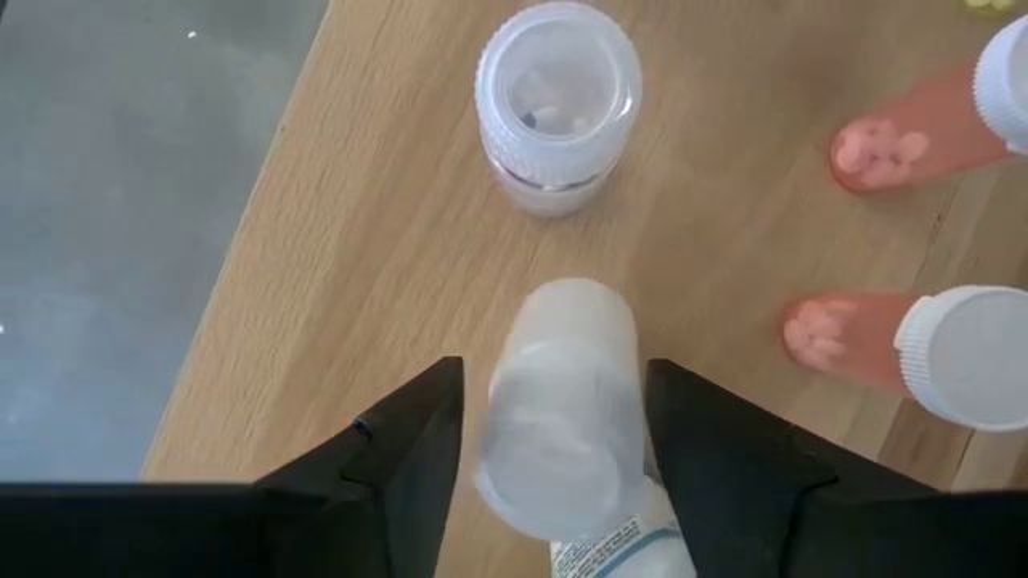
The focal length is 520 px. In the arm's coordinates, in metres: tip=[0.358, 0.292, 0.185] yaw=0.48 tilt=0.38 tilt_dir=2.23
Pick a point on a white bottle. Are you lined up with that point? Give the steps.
White bottle: pixel (558, 480)
Where the gripper would land: (565, 384)
Error right in the picture ≈ -0.002 m
Error up in the picture ≈ -0.016 m
Picture right, in the arm's axes = (cos(yaw), sin(yaw)) = (cos(0.48), sin(0.48)) = (0.887, 0.462)
Picture up, in the arm's axes = (-sin(yaw), cos(yaw)) = (-0.462, 0.887)
Move = error right × picture right + error up × picture up = -0.002 × (0.887, 0.462) + (-0.016) × (-0.462, 0.887) = (0.006, -0.015) m
Target = tip + move = (0.358, 0.292) + (0.006, -0.015) = (0.364, 0.277) m
Distance to move = √(0.006² + (-0.015)²) = 0.016 m
Lined up (within 0.02 m)? 0.016 < 0.02, so yes
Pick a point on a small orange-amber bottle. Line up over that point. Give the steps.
Small orange-amber bottle: pixel (951, 127)
Where the gripper would land: (565, 384)
Error right in the picture ≈ 0.082 m
Error up in the picture ≈ 0.054 m
Picture right, in the arm's axes = (cos(yaw), sin(yaw)) = (cos(0.48), sin(0.48)) = (0.887, 0.462)
Picture up, in the arm's axes = (-sin(yaw), cos(yaw)) = (-0.462, 0.887)
Move = error right × picture right + error up × picture up = 0.082 × (0.887, 0.462) + 0.054 × (-0.462, 0.887) = (0.048, 0.086) m
Target = tip + move = (0.358, 0.292) + (0.048, 0.086) = (0.406, 0.378) m
Distance to move = √(0.048² + 0.086²) = 0.098 m
Lined up before the move (within 0.02 m)? 0.098 ≥ 0.02, so no
